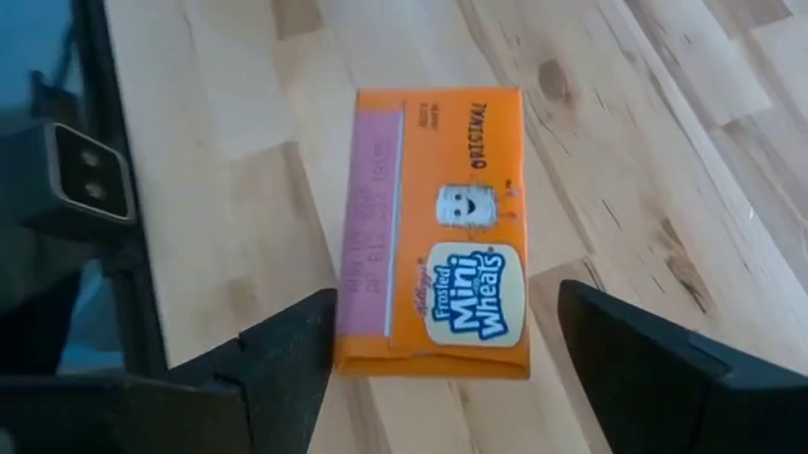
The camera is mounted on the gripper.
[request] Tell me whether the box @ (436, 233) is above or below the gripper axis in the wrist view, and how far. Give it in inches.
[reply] up: 0.8 inches
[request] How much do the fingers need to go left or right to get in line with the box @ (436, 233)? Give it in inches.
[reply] left: 0.2 inches
